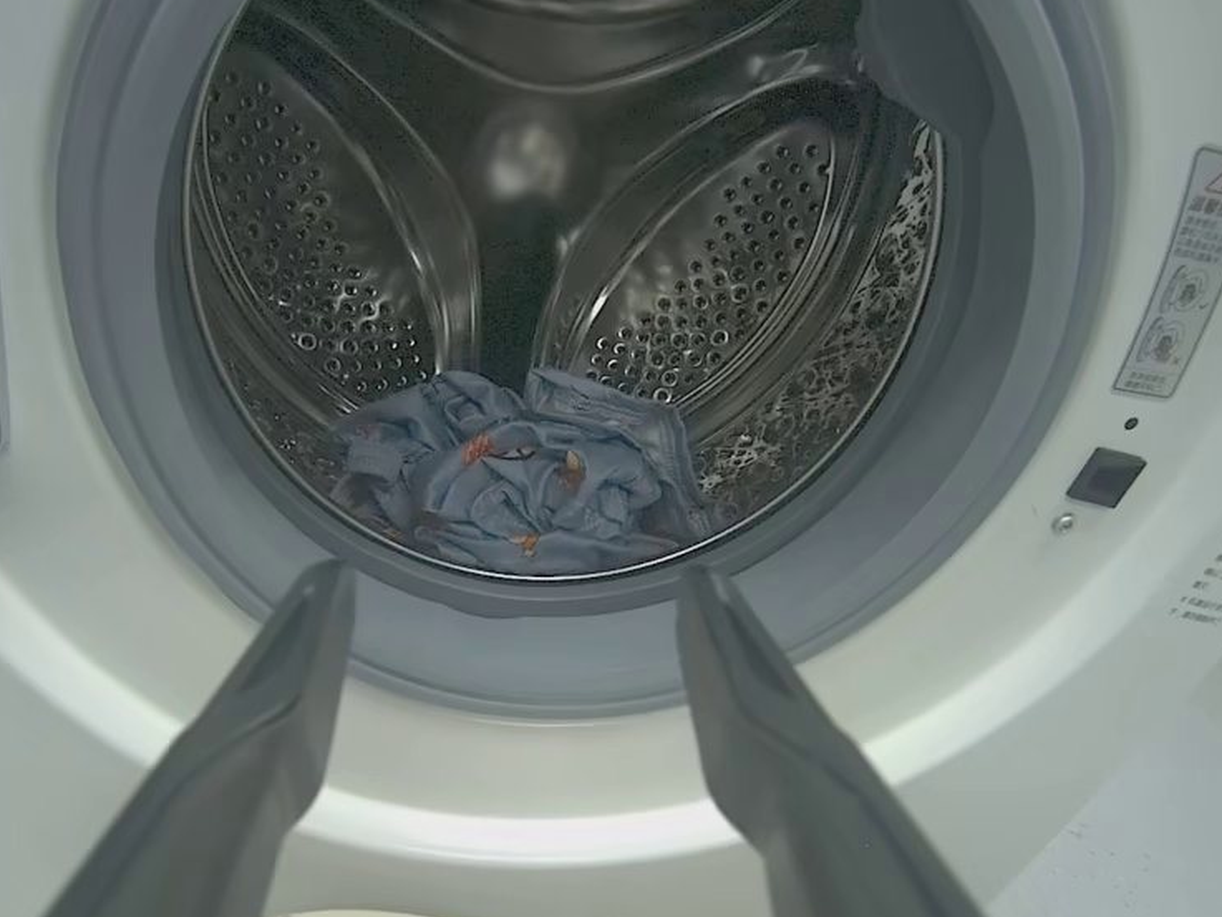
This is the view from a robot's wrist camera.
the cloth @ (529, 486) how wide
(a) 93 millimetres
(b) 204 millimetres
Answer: a
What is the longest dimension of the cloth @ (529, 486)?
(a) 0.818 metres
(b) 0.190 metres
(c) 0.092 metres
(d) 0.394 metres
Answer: b
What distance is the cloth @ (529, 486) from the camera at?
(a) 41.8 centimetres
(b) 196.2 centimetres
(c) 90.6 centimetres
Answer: a
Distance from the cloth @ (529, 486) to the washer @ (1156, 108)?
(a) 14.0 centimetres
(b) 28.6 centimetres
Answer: b
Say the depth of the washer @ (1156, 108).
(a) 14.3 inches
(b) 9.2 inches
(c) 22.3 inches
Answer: b
